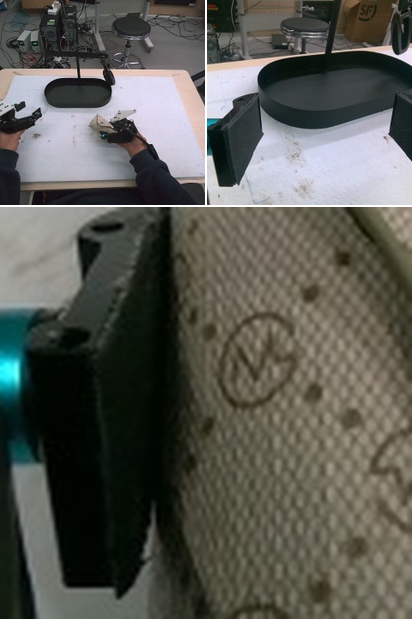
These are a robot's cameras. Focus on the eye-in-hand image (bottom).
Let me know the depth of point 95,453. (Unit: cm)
About 7.8 cm.

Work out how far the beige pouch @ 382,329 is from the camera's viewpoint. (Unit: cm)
I'd say 7.5 cm.

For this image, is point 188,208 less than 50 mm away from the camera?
no

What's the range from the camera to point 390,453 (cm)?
Maybe 7.4 cm.

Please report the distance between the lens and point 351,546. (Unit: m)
Depth: 0.073 m.

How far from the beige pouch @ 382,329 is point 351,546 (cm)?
Looks like 1.9 cm.

